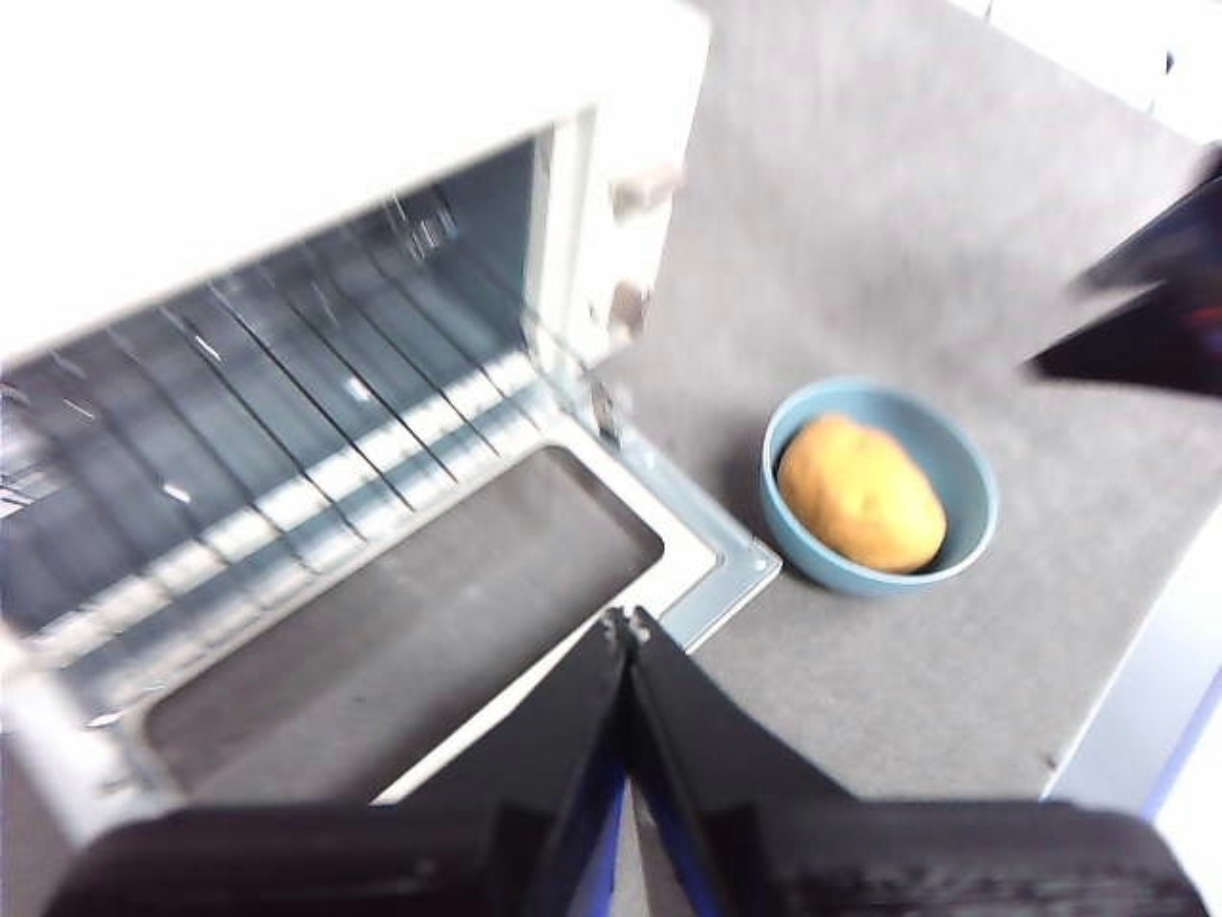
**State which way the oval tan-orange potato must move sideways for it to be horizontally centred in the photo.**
left

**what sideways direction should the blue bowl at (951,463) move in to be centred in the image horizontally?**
left

